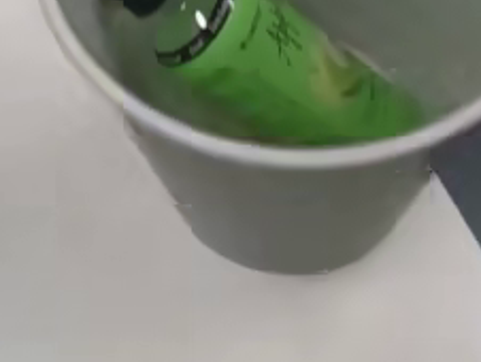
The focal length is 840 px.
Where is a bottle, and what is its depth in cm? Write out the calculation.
Position in the image: (228, 41)
Opposite edges: (215, 110), (291, 7)
Apparent size = √((291 - 215)² + (110 - 7)²) = 128 px
Real size ≈ 6.5 cm
Depth = focal length · real size / apparent size = 840 · 6.5 / 128 = 42.7 cm
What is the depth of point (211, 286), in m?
0.482
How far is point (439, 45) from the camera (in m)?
0.464
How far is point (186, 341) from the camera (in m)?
0.467
